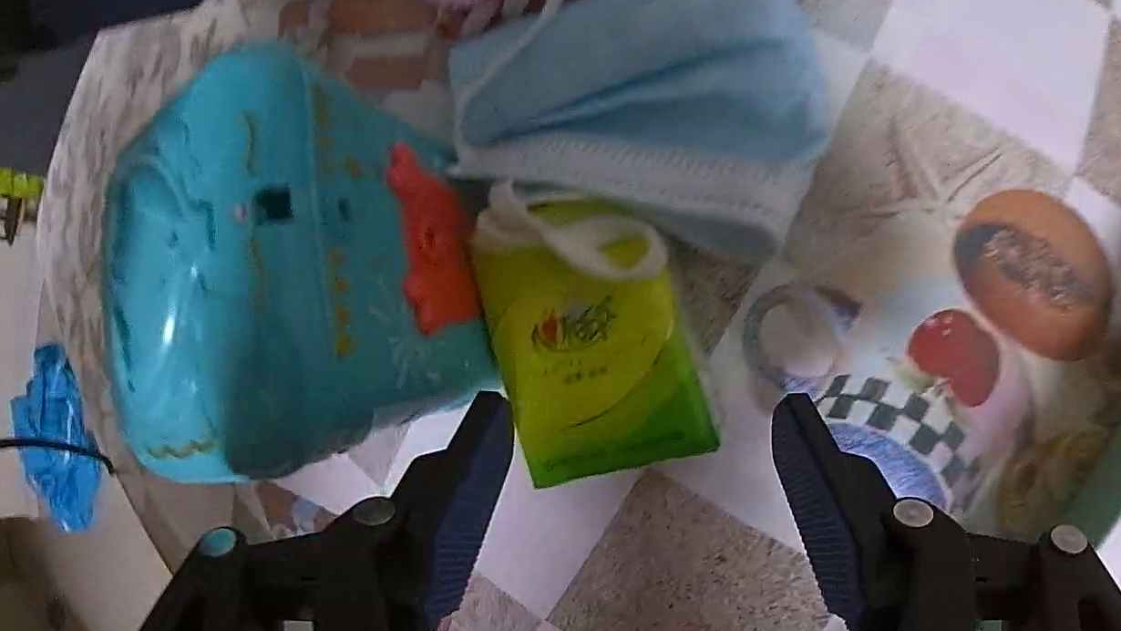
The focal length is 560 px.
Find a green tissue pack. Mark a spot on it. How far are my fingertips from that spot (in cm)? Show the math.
Where the fingertips would meet: at (641, 408), depth ≈ 12.9 cm
Green tissue pack: at (591, 343), depth ≈ 11.9 cm
Forward = object depth - fingertip depth = 11.9 - 12.9 = -1.0 cm
Right of the fingertips ≈ -1.1 cm
Down from the fingertips ≈ -1.7 cm
Total distance = √(forward² + right² + down²) = √((-1.0)² + (-1.1)² + (-1.7)²) = 2.3 cm
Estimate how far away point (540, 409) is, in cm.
12.2
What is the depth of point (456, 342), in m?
0.117
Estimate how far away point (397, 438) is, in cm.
15.7
